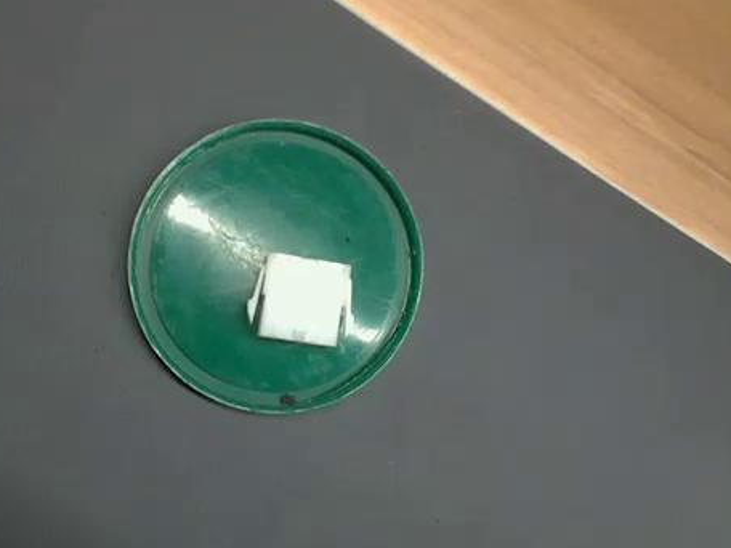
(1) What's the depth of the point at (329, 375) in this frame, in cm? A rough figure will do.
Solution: 30 centimeters.
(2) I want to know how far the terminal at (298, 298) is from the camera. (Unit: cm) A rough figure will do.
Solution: 28 centimeters.
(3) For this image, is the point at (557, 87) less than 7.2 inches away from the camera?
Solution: No.
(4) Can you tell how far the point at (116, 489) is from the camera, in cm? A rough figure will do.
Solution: 28 centimeters.
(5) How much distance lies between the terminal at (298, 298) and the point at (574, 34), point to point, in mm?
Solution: 137 millimeters.
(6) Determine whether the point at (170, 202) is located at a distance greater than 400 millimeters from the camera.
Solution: No.
